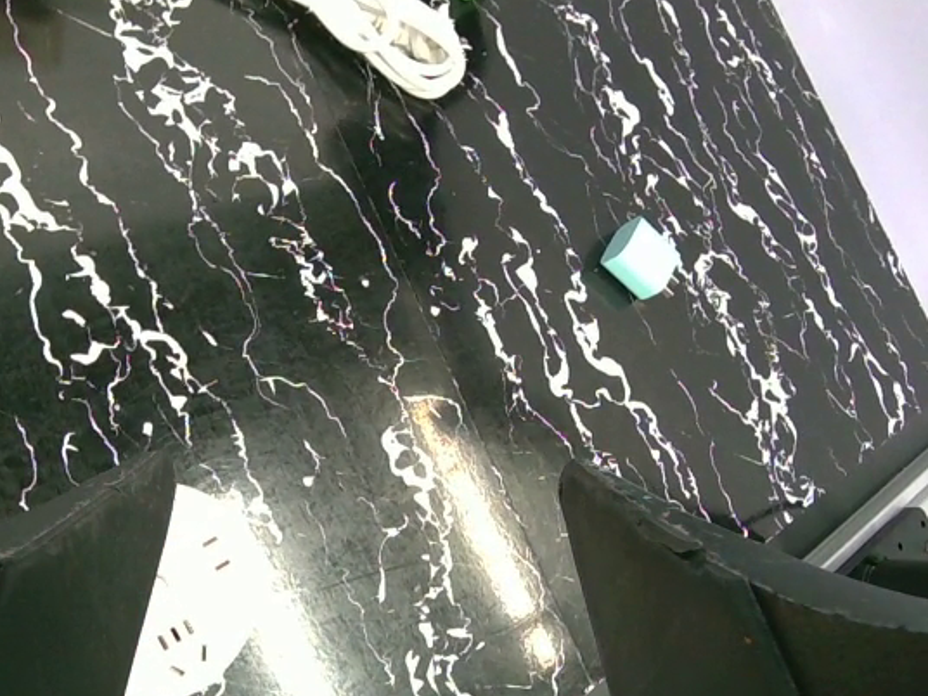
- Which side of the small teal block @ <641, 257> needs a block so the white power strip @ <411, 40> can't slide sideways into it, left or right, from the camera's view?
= left
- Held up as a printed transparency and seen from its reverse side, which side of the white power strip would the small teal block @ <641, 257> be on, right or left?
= left
